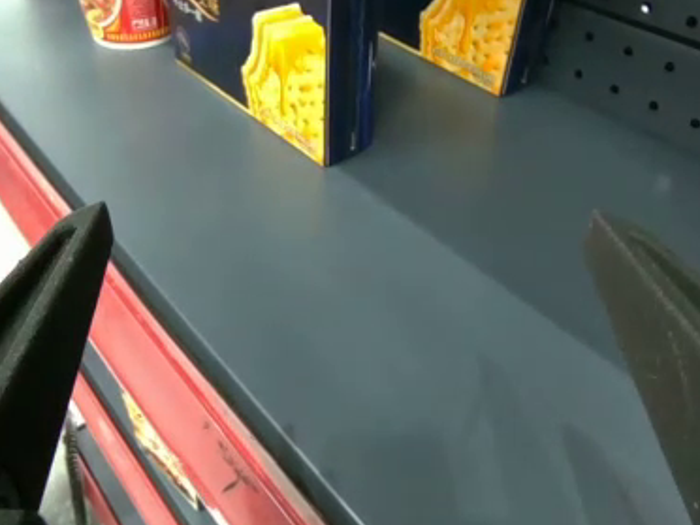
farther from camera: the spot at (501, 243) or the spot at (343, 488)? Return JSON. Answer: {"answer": "spot at (501, 243)"}
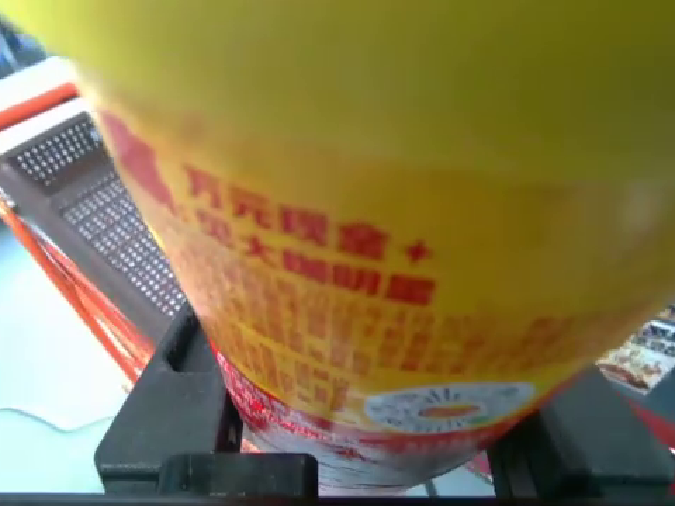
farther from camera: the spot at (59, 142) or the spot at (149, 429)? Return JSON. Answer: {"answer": "spot at (59, 142)"}
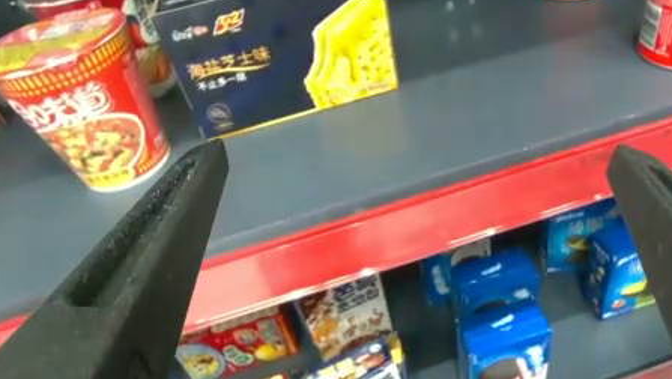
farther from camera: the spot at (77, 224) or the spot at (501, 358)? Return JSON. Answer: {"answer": "spot at (501, 358)"}
